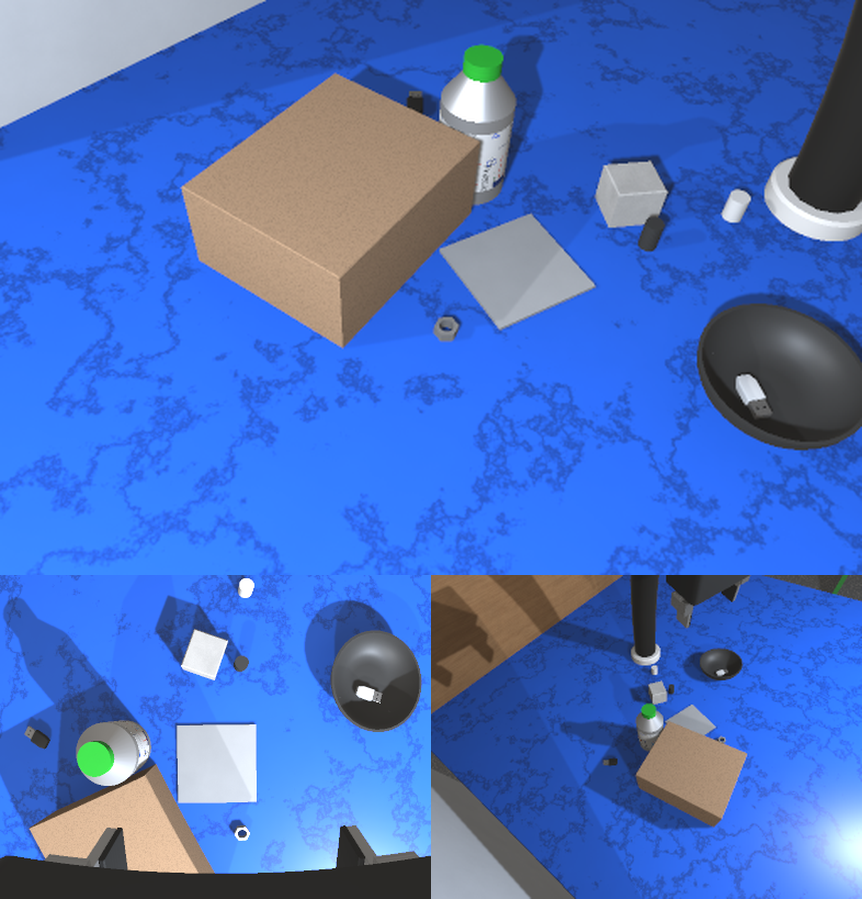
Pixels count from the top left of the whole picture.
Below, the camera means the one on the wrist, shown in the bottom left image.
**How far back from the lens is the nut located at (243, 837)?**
44.3 centimetres

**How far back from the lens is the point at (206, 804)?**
44.6 centimetres

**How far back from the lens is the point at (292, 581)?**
42.9 centimetres

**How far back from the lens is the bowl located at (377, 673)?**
43.5 centimetres

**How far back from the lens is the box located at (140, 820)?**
36.5 centimetres

